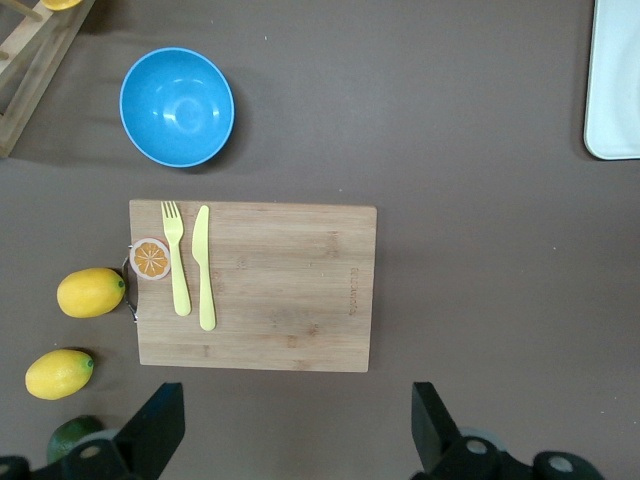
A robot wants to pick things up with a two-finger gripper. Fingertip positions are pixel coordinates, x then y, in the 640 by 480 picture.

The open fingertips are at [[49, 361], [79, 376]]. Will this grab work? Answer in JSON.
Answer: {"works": false, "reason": "too_narrow"}

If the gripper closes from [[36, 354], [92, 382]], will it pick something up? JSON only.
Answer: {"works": true}

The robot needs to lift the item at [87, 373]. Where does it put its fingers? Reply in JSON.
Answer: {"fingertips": [[42, 348], [85, 394]]}

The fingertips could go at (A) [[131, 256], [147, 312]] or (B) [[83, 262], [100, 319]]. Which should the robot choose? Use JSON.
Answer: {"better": "B", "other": "misses"}

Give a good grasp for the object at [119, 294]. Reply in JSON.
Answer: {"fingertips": [[78, 262], [112, 317]]}

